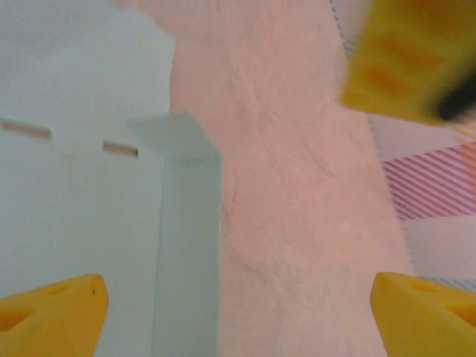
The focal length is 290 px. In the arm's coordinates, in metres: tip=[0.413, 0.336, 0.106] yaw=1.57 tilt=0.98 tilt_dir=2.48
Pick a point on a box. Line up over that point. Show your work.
Box: pixel (74, 208)
Going straight down, the gripper lands at: (127, 277)
Error right in the image ≈ -0.030 m
Error up in the image ≈ 0.034 m
Image right, in the arm's axes = (cos(yaw), sin(yaw)) = (cos(1.57), sin(1.57)) = (0.001, 1.000)
Image up, in the arm's axes = (-sin(yaw), cos(yaw)) = (-1.000, 0.001)
Move = error right · image right + error up · image up = -0.030 · (0.001, 1.000) + 0.034 · (-1.000, 0.001) = (-0.034, -0.030) m
Target = tip + move = (0.413, 0.336) + (-0.034, -0.030) = (0.379, 0.306) m
Distance to move = √((-0.034)² + (-0.030)²) = 0.045 m
Lined up before moving (within 0.02 m)? 0.045 ≥ 0.02, so no
